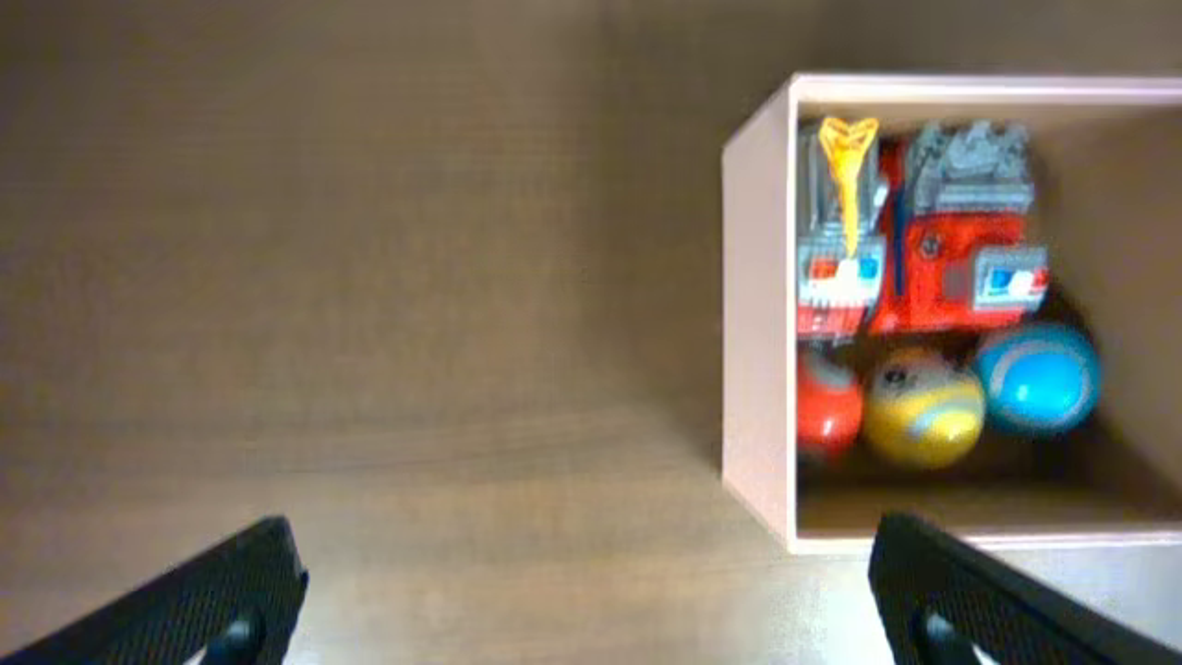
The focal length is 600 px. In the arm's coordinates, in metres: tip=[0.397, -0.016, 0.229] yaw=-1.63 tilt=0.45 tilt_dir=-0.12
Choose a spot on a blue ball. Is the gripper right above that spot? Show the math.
Blue ball: pixel (1037, 362)
Where the gripper would land: (578, 391)
Offset right in the image ≈ 0.221 m
Offset up in the image ≈ 0.022 m
Image right, in the arm's axes = (cos(yaw), sin(yaw)) = (cos(-1.63), sin(-1.63)) = (-0.059, -0.998)
Image up, in the arm's axes = (-sin(yaw), cos(yaw)) = (0.998, -0.059)
Move = offset right × image right + offset up × image up = 0.221 × (-0.059, -0.998) + 0.022 × (0.998, -0.059) = (0.009, -0.222) m
Goal = tip + move = (0.397, -0.016) + (0.009, -0.222) = (0.406, -0.238) m
Distance to move = √(0.009² + (-0.222)²) = 0.222 m
Lined up (within 0.02 m)? 0.222 ≥ 0.02, so no
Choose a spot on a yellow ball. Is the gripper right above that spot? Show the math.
Yellow ball: pixel (926, 399)
Where the gripper would land: (578, 391)
Offset right in the image ≈ 0.169 m
Offset up in the image ≈ 0.003 m
Image right, in the arm's axes = (cos(yaw), sin(yaw)) = (cos(-1.63), sin(-1.63)) = (-0.059, -0.998)
Image up, in the arm's axes = (-sin(yaw), cos(yaw)) = (0.998, -0.059)
Move = offset right × image right + offset up × image up = 0.169 × (-0.059, -0.998) + 0.003 × (0.998, -0.059) = (-0.007, -0.169) m
Goal = tip + move = (0.397, -0.016) + (-0.007, -0.169) = (0.390, -0.185) m
Distance to move = √((-0.007)² + (-0.169)²) = 0.169 m
Lined up (within 0.02 m)? 0.169 ≥ 0.02, so no
